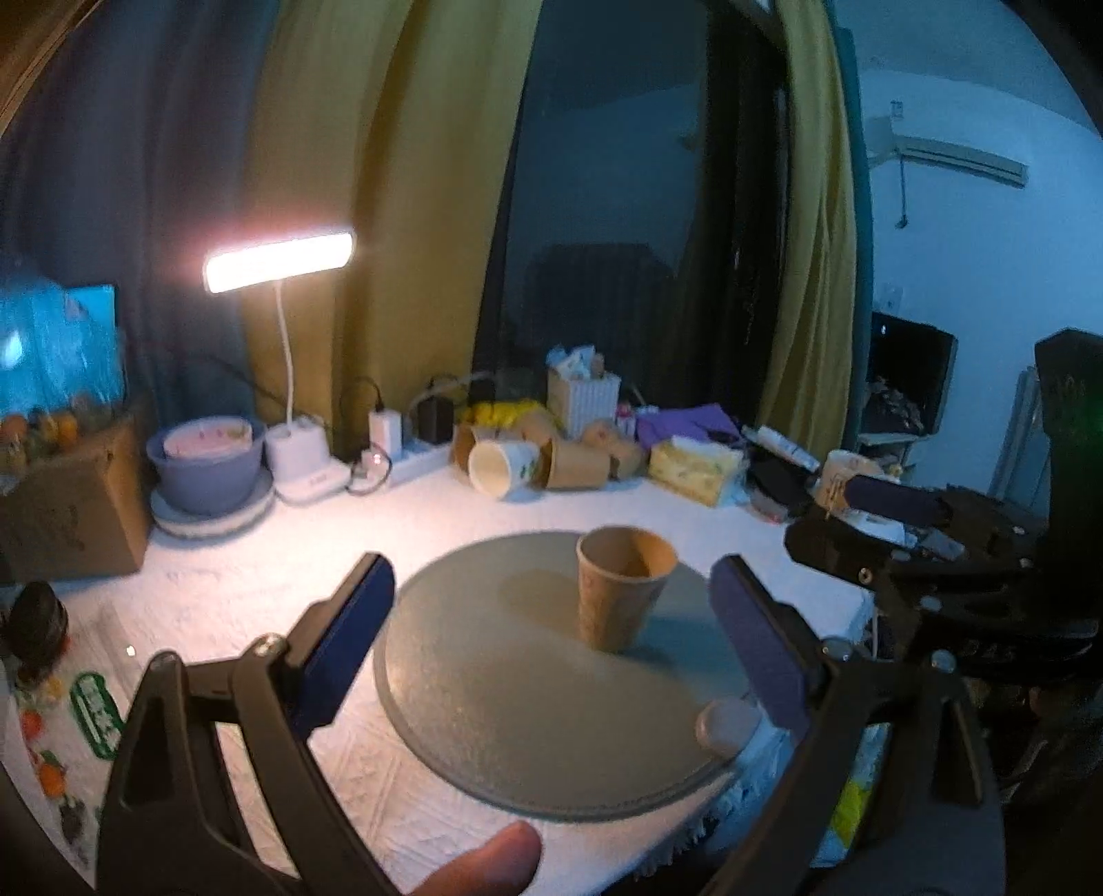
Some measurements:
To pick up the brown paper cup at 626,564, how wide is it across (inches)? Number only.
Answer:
2.4
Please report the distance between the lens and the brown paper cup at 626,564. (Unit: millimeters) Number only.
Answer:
332
